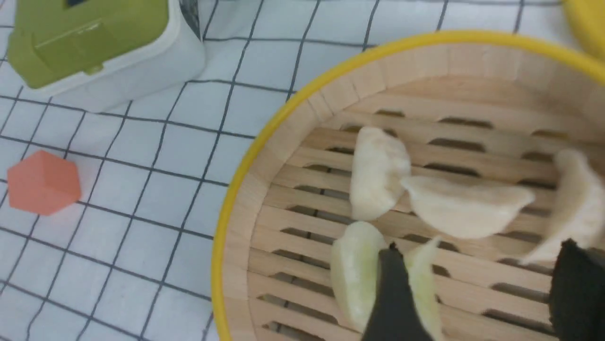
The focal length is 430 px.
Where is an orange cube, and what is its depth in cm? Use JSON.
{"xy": [43, 179], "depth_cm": 32.2}
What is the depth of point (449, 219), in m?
0.21
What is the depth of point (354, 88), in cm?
24.3
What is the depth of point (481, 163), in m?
0.23
